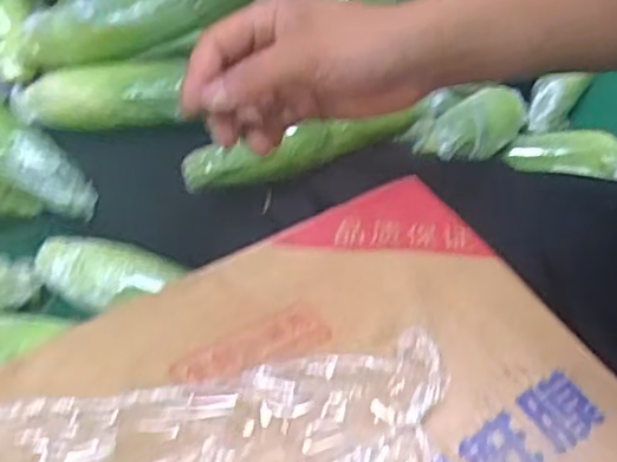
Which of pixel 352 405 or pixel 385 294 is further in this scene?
pixel 385 294

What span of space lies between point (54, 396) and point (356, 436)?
140 mm

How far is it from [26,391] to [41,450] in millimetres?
30

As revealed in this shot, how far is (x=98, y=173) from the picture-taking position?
0.708 metres

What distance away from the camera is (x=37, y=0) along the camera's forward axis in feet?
2.365

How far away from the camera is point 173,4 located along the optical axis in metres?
0.617

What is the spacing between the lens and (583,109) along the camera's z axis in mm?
791

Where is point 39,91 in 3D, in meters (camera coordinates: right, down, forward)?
(-0.221, -0.118, 0.645)

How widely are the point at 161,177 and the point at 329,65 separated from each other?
1.207 feet

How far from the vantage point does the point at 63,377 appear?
0.364m

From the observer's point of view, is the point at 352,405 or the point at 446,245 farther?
the point at 446,245

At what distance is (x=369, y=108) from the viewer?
42.6cm

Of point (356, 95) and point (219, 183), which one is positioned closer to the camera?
point (356, 95)

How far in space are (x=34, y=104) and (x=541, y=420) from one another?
497 mm

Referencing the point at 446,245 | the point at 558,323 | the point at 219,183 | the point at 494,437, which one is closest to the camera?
the point at 494,437

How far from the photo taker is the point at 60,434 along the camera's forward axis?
1.148 feet

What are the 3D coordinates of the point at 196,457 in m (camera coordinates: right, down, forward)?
(-0.048, 0.100, 0.340)

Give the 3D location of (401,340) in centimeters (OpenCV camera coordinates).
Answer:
(4.8, 5.5, 36.6)

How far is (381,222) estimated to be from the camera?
0.434 meters

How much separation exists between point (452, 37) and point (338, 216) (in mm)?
125

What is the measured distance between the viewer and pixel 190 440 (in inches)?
13.57

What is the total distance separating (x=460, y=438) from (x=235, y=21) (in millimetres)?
245

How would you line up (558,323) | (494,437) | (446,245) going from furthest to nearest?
(446,245) > (558,323) > (494,437)
